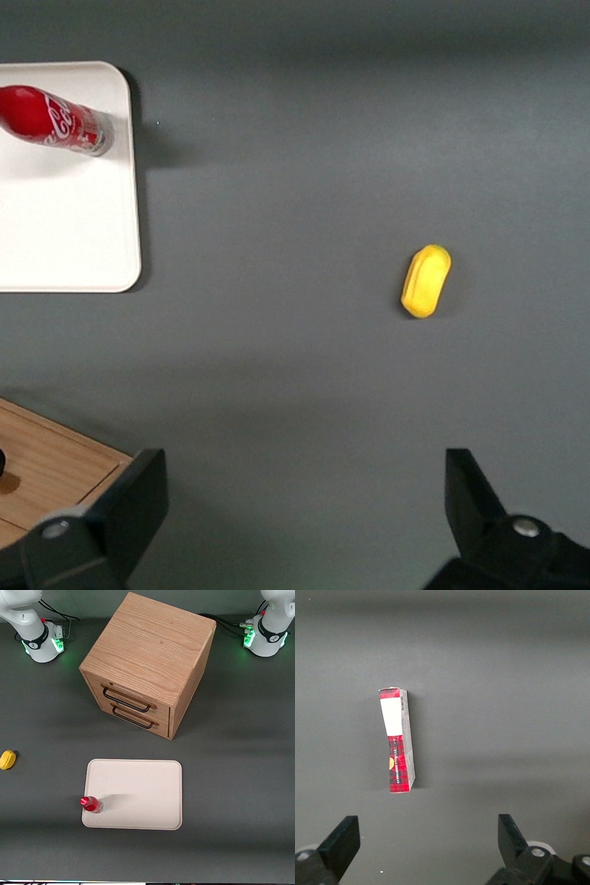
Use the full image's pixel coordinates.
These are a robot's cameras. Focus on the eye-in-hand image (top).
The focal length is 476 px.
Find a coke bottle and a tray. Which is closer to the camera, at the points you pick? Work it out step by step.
Coke bottle: at (35, 113), depth ≈ 43.9 cm
Tray: at (30, 221), depth ≈ 57.8 cm
Depths: 43.9 < 57.8
Closer: coke bottle
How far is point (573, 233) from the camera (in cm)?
55.6
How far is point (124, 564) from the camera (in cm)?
11.2
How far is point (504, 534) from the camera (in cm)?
9.3
